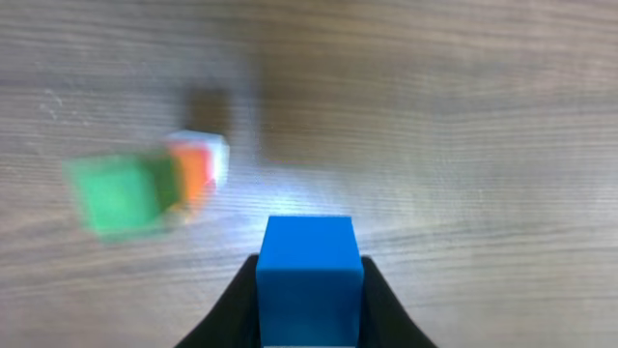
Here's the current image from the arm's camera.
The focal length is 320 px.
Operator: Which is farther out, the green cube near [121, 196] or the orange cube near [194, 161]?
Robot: The orange cube
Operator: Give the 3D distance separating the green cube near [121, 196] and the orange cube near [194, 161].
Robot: Approx. 0.052 metres
